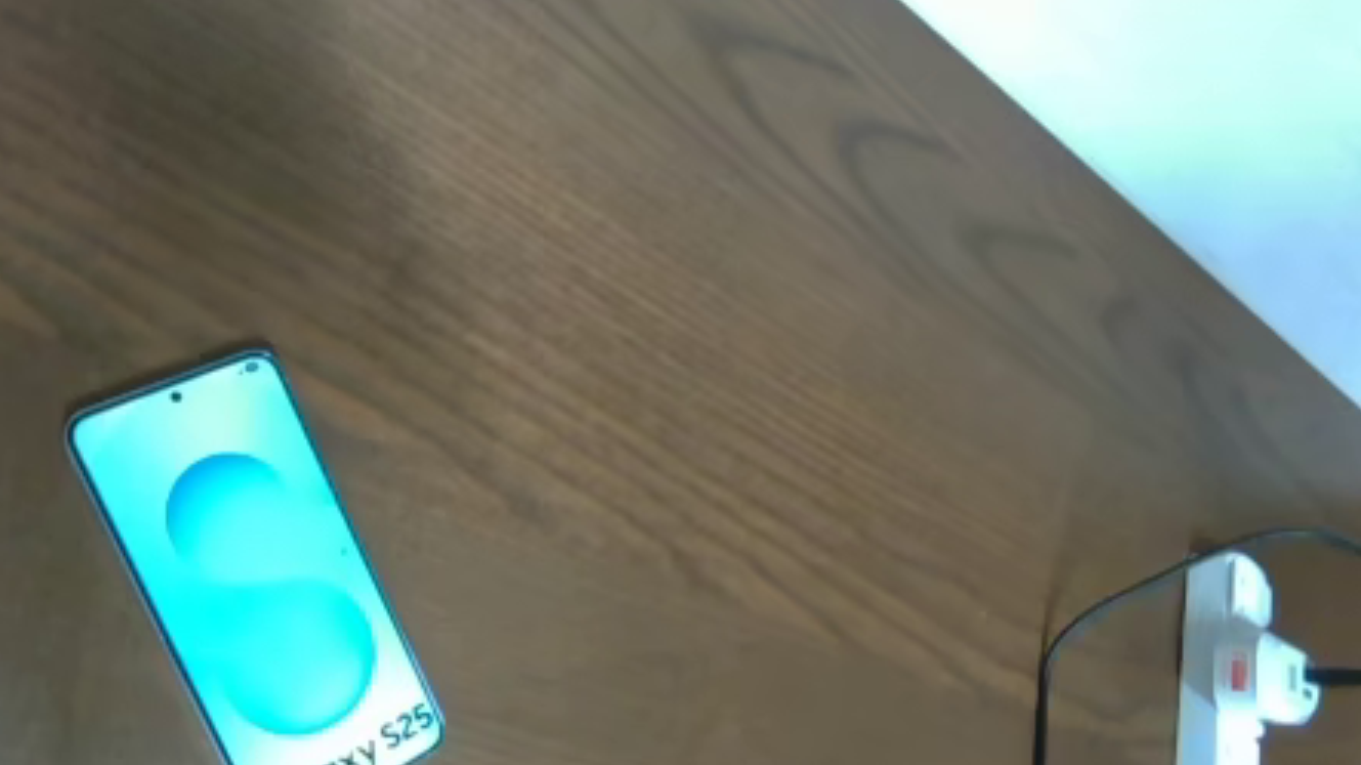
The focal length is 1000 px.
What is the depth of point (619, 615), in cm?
40.0
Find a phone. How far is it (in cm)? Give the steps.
Pixel: (198, 462)
Edge pixels: (163, 635), (356, 541)
Span in the image = sqrt((356 - 163)^2 + (635 - 541)^2) = 215 px
Real span ≈ 6.7 cm
Depth = focal length * real span / span in the image = 1000 * 6.7 / 215 = 31.2 cm
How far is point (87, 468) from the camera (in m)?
0.294
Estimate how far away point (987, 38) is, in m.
0.552
